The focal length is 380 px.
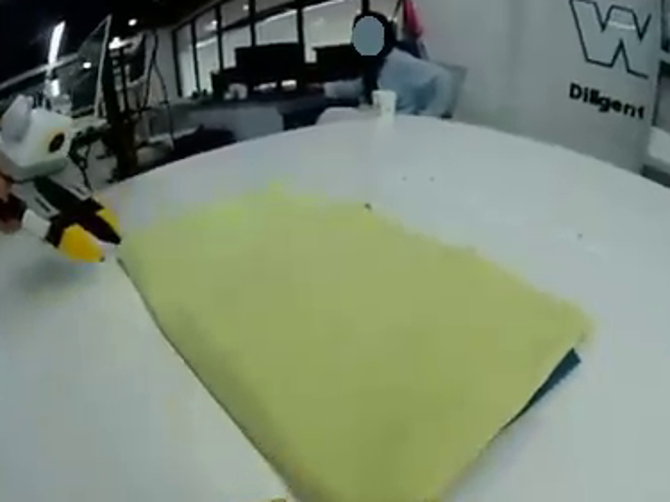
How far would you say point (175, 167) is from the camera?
0.681 m

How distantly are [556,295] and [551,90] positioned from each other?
2474mm

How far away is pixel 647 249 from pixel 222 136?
272.5cm

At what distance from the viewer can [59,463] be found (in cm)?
13.5

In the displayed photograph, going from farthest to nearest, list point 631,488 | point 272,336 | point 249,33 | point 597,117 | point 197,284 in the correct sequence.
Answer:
point 249,33
point 597,117
point 197,284
point 272,336
point 631,488

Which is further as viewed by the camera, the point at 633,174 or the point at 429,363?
the point at 633,174

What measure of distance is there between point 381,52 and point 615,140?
1.511m

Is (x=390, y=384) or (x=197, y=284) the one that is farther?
(x=197, y=284)

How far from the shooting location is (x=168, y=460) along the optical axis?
0.142m

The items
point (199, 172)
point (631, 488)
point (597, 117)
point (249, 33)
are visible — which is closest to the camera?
point (631, 488)

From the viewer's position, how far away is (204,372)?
0.191m

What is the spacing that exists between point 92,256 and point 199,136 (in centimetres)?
262.3

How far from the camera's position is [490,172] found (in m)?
0.524

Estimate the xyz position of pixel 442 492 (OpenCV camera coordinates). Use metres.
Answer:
(0.043, 0.094, 0.123)

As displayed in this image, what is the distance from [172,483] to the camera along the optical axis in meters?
0.131

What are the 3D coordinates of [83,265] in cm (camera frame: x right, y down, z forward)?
(-26.6, 0.0, 33.8)

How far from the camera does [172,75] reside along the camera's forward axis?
6039mm

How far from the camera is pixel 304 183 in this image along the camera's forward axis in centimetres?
48.0

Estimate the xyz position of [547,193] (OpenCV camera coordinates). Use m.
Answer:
(0.280, -0.090, 0.450)

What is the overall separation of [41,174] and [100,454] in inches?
12.27

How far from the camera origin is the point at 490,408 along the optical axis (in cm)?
14.6

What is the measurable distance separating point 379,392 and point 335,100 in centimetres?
227.4

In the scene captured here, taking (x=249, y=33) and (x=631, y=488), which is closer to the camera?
(x=631, y=488)
